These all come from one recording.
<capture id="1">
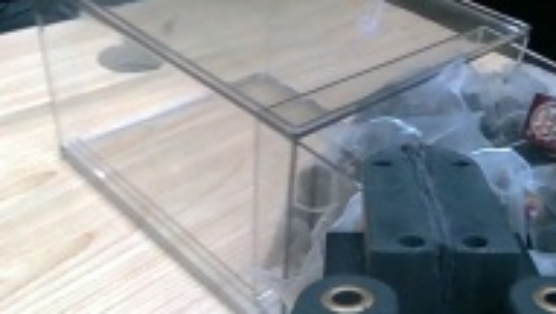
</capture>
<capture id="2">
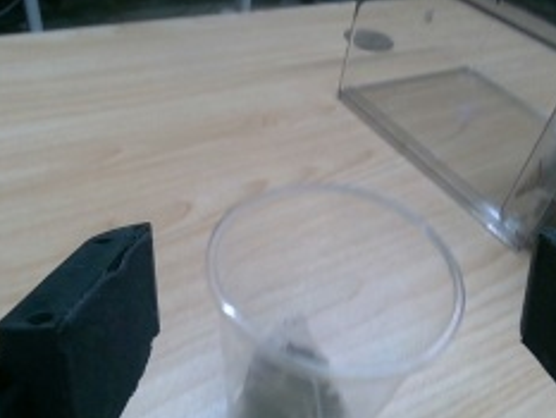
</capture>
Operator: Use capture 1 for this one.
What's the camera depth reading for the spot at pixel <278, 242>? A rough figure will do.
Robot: 24 centimetres
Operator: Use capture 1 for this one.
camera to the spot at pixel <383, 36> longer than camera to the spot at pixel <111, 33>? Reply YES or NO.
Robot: YES
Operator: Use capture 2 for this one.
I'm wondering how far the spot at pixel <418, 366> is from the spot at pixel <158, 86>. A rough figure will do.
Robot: 31 centimetres
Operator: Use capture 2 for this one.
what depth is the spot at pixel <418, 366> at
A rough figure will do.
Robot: 12 centimetres
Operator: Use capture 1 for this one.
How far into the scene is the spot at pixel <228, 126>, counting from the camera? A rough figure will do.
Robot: 23 centimetres
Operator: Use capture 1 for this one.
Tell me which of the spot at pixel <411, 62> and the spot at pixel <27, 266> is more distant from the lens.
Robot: the spot at pixel <27, 266>
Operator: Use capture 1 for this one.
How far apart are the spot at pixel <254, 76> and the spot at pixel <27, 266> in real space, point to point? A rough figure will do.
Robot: 20 centimetres
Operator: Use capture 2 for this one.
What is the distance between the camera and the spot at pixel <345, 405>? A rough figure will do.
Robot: 13 centimetres
